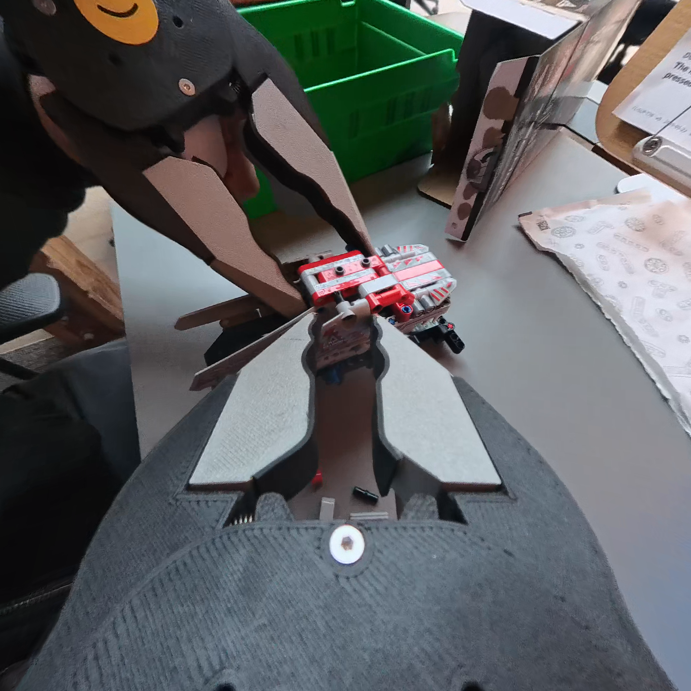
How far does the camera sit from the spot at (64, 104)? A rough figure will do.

around 10cm

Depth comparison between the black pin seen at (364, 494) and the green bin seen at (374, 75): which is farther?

the green bin

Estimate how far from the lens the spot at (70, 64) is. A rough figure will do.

around 10cm

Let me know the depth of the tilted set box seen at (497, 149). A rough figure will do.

around 23cm

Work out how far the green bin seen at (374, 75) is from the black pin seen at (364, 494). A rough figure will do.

around 34cm

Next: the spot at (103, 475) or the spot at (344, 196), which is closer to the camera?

the spot at (344, 196)

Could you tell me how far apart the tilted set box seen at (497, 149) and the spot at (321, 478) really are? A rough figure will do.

around 28cm

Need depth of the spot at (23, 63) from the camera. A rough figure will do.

around 10cm

